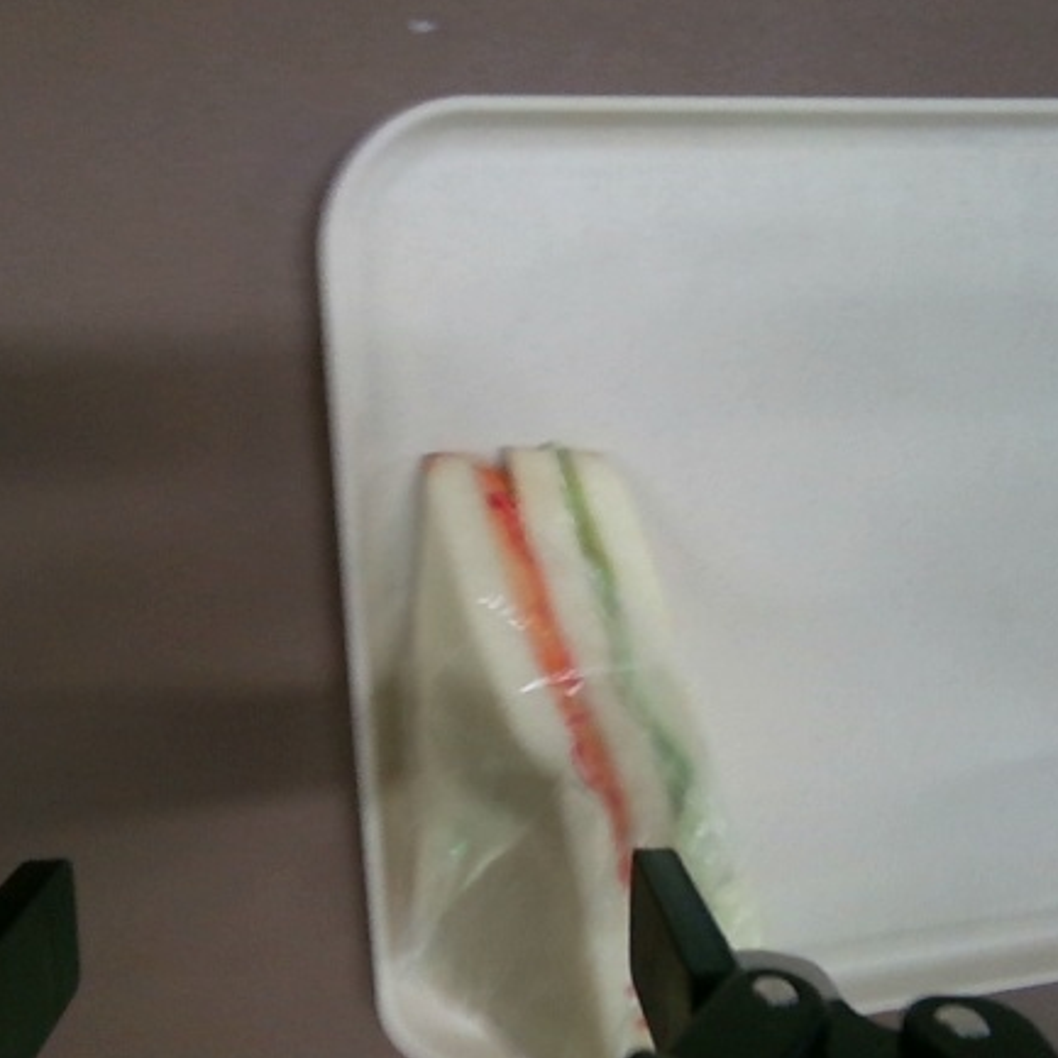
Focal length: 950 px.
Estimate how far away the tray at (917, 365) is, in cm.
27.8
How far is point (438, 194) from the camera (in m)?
0.225
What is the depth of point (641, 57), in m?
0.226
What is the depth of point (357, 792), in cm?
26.4
